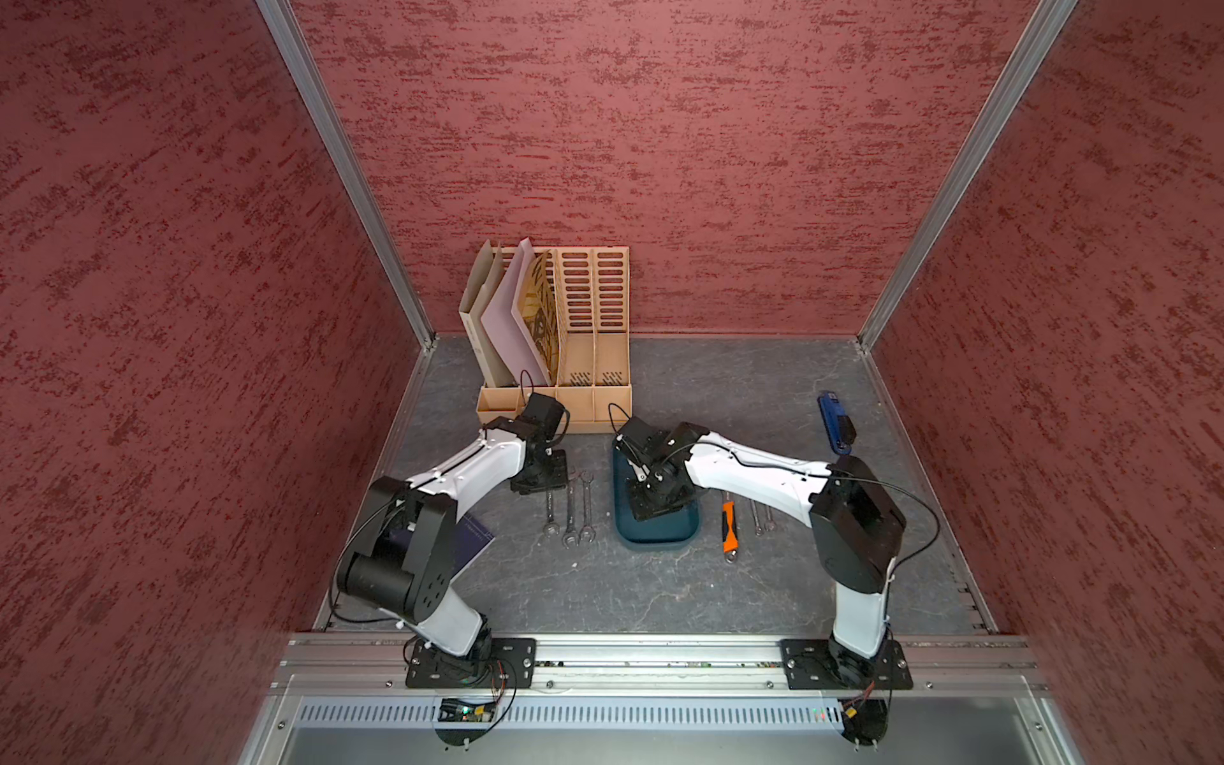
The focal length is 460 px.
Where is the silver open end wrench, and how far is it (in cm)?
(588, 531), 89.7 cm
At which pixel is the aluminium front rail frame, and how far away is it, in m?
(583, 683), 0.746 m
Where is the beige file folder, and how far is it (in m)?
(493, 370), 0.966 m
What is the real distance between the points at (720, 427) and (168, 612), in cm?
93.7
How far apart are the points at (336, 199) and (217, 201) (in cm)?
28.3
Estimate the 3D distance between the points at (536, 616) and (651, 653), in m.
0.205
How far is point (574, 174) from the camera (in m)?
0.921
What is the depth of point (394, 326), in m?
1.111
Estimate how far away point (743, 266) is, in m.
1.102
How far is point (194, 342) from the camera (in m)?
0.597
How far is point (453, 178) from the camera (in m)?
0.933
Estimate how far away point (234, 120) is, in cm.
65.9
